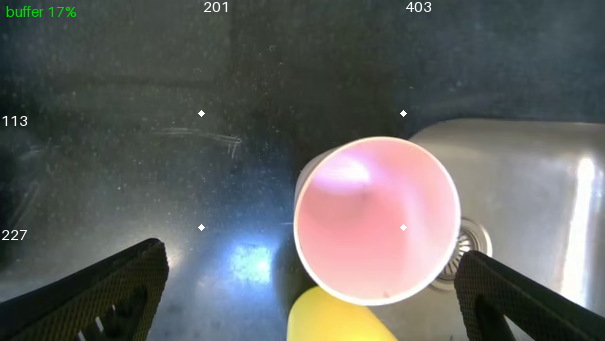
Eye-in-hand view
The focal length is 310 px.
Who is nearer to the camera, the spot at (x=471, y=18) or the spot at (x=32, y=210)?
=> The spot at (x=32, y=210).
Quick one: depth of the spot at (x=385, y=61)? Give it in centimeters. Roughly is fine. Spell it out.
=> Twenty-one centimetres.
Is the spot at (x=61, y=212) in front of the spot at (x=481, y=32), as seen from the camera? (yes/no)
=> Yes.
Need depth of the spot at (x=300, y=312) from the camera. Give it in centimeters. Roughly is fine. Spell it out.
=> Twenty centimetres.
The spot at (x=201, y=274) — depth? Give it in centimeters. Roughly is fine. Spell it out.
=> Twenty centimetres.
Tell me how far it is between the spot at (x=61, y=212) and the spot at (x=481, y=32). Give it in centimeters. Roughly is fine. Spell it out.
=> Thirty-one centimetres.
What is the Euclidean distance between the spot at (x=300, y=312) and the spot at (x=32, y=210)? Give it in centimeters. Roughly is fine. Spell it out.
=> Seventeen centimetres.
